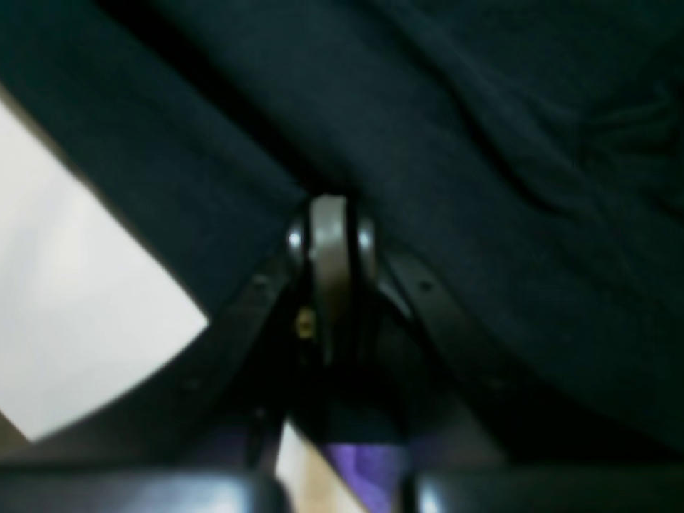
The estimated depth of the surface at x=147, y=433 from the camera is 4.9 centimeters.
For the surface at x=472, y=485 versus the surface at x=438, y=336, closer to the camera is the surface at x=472, y=485.
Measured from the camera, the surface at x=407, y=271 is 8.3 centimeters away.
